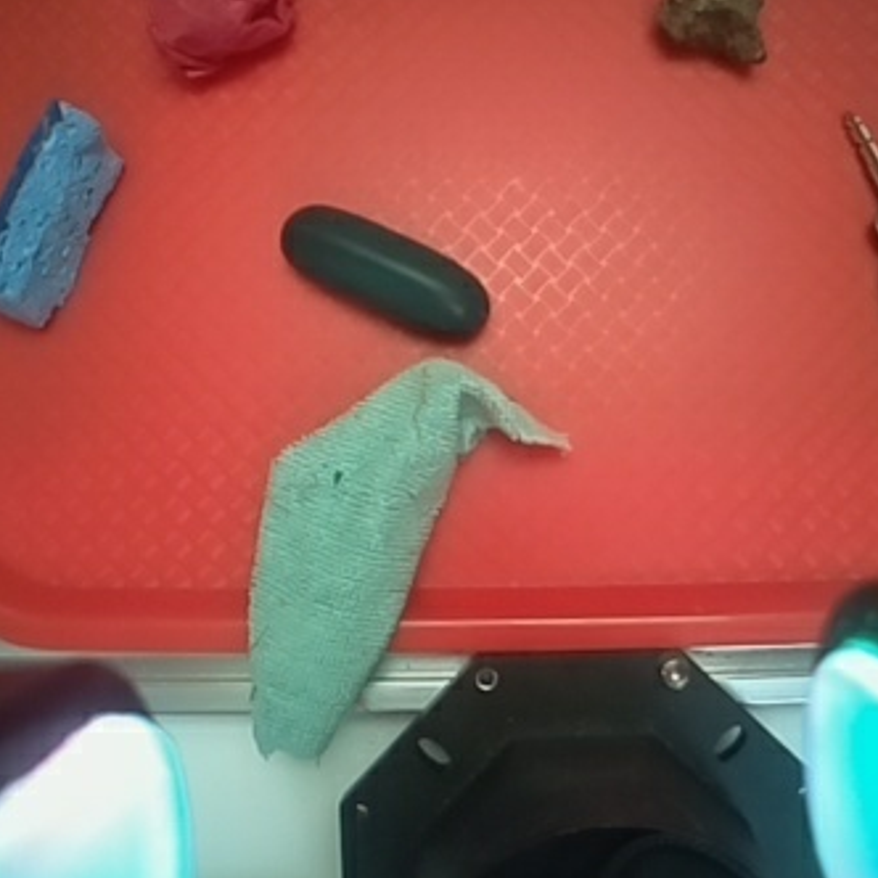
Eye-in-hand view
(1) Tell me how wide the blue sponge at (48, 210) is. Report lengths in inches. Roughly is fine.
Solution: 1
(2) Guess how far the blue sponge at (48, 210) is from the lens. Report lengths in inches. Roughly is fine.
Solution: 11
(3) Roughly how long would you say the blue sponge at (48, 210) is in inches? Roughly is fine.
Solution: 3
